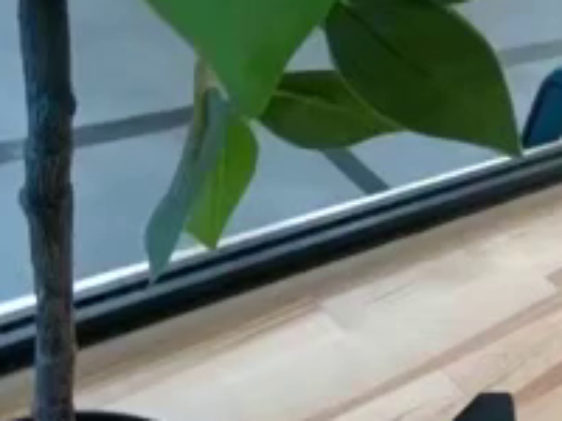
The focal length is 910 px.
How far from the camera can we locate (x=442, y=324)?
1.674 ft

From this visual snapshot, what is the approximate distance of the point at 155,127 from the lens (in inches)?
87.29

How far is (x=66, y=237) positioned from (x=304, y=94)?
62mm

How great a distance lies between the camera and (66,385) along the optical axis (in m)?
0.215

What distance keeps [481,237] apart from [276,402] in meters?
0.204

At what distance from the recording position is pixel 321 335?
1.614 ft

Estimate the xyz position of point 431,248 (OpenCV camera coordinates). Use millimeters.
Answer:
(94, 24, 565)

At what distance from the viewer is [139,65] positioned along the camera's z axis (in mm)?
2431

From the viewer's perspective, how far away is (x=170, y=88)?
93.19 inches

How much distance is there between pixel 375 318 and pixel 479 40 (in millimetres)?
388

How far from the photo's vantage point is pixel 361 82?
0.133m

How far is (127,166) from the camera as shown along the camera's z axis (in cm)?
207.8

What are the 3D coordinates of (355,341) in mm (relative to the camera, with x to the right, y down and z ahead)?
(41, 70, 491)

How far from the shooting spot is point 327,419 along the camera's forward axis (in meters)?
0.444

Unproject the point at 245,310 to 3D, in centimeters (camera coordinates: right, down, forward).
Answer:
(-1.7, 5.4, 49.9)
